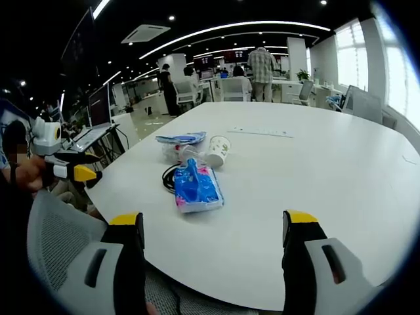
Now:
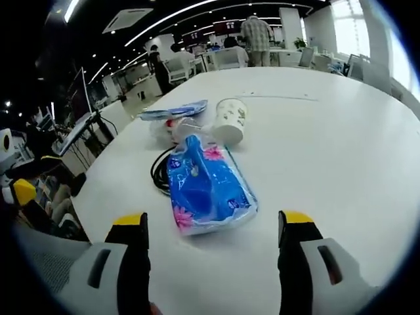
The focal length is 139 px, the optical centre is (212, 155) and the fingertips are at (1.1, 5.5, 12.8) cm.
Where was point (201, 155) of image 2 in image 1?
[195, 171]
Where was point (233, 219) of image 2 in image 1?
[207, 205]
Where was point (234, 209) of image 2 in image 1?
[209, 201]
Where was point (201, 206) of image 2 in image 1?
[191, 197]
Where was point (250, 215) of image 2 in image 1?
[218, 206]
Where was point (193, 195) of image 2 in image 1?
[188, 191]
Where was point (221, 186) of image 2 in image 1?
[204, 188]
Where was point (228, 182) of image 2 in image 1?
[208, 187]
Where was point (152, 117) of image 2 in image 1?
[165, 141]
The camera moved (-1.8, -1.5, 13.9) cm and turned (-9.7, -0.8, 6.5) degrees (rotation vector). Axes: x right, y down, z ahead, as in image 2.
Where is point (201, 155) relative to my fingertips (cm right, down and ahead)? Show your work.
Same point in image 1: (195, 171)
Lens distortion: small
Corrected for the turn = (195, 171) rotated by (9.7, 0.8, -6.5) degrees = (198, 149)
Shift in y = 149 - 155 = -6 px, too small to triangulate
Depth by eye ≈ 18.3 cm
Right of the camera = (x - centre x) · depth / focal length = (201 - 212) · 18.3 / 139 = -1.4 cm
Down from the camera = (y - centre y) · depth / focal length = (155 - 155) · 18.3 / 139 = 0.0 cm
From the fingertips = (right, down, depth) - fingertips = (-1.4, 0.0, 18.3) - (1.1, 5.5, 12.8) = (-2.5, -5.5, 5.5) cm
Is that point where the fingertips would close? no
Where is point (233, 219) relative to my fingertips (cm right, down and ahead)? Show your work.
Same point in image 1: (207, 205)
Lens distortion: small
Corrected for the turn = (207, 205) rotated by (9.7, 0.8, -6.5) degrees = (213, 180)
Shift in y = 180 - 219 = -39 px
Pixels from centre = 180 - 155 = 25 px
Depth = (focal length · move down - pixels from centre · move ahead) / shift = (139 · (-1.5) - 25 · 13.9) / (-39) = (-208.5 - 347.5) / (-39) = -556 / (-39) = 14.3 cm
Right of the camera ≈ 2.4 cm
Down from the camera ≈ 7.2 cm
From the fingertips = (right, down, depth) - fingertips = (2.4, 7.2, 14.3) - (1.1, 5.5, 12.8) = (1.3, 1.7, 1.5) cm
Is that point where the fingertips would close? no
